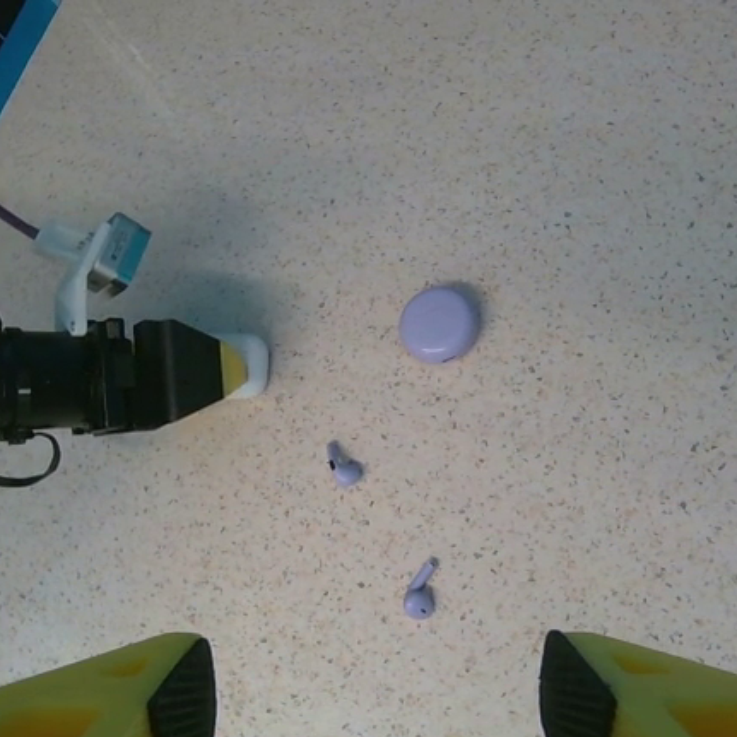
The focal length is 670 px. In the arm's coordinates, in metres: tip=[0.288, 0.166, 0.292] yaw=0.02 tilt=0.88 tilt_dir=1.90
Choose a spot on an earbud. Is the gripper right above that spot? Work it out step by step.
Earbud: at (419, 602)
Spot straight below the gripper: (563, 668)
Error right in the image ≈ -0.072 m
Error up in the image ≈ 0.034 m
Image right, in the arm's axes = (cos(yaw), sin(yaw)) = (cos(0.02), sin(0.02)) = (1.000, 0.020)
Image up, in the arm's axes = (-sin(yaw), cos(yaw)) = (-0.020, 1.000)
Move = error right * image right + error up * image up = -0.072 * (1.000, 0.020) + 0.034 * (-0.020, 1.000) = (-0.073, 0.033) m
New position = tip + move = (0.288, 0.166) + (-0.073, 0.033) = (0.215, 0.199) m
Length of the move = sqrt((-0.073)^2 + 0.033^2) = 0.080 m
Lined up (within 0.02 m)? 0.080 >= 0.02, so no
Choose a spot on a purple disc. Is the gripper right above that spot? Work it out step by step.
Purple disc: at (438, 325)
Spot straight below the gripper: (563, 668)
Error right in the image ≈ -0.051 m
Error up in the image ≈ 0.195 m
Image right, in the arm's axes = (cos(yaw), sin(yaw)) = (cos(0.02), sin(0.02)) = (1.000, 0.020)
Image up, in the arm's axes = (-sin(yaw), cos(yaw)) = (-0.020, 1.000)
Move = error right * image right + error up * image up = -0.051 * (1.000, 0.020) + 0.195 * (-0.020, 1.000) = (-0.055, 0.194) m
New position = tip + move = (0.288, 0.166) + (-0.055, 0.194) = (0.233, 0.360) m
Length of the move = sqrt((-0.055)^2 + 0.194^2) = 0.202 m
Lined up (within 0.02 m)? 0.202 >= 0.02, so no
